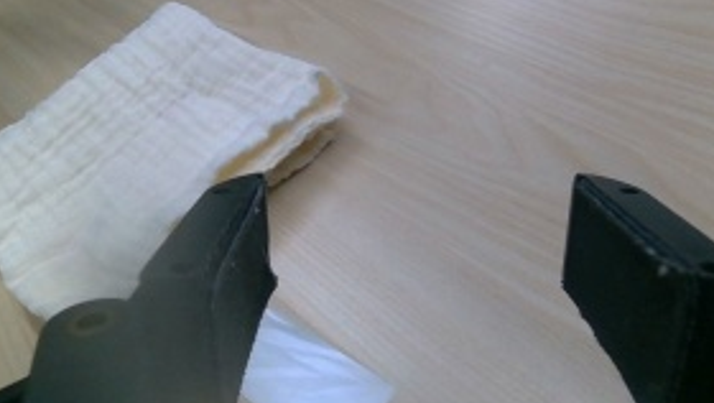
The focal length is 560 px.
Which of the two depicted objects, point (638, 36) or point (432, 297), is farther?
point (638, 36)

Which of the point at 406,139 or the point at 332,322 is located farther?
the point at 406,139

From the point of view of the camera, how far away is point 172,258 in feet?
0.250

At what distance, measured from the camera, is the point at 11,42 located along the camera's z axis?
0.359m

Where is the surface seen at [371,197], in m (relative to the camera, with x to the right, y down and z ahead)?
(0.006, -0.002, 0.223)

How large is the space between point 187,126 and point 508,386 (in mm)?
166

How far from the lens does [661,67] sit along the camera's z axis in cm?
23.8

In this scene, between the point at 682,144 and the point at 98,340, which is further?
the point at 682,144

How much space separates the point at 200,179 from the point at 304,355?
0.077m

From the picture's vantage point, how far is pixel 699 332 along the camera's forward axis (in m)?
0.067

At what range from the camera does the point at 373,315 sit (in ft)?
0.630

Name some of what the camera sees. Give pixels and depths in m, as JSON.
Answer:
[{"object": "label", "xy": [309, 383], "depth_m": 0.180}]

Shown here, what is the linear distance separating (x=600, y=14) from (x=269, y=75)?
165mm

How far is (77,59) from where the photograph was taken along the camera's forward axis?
32.9 cm

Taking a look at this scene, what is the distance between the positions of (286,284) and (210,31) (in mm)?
133

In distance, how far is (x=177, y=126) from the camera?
24.4cm

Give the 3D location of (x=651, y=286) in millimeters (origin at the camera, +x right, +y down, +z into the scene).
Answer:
(39, 11, 73)

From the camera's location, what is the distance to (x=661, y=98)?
228 millimetres
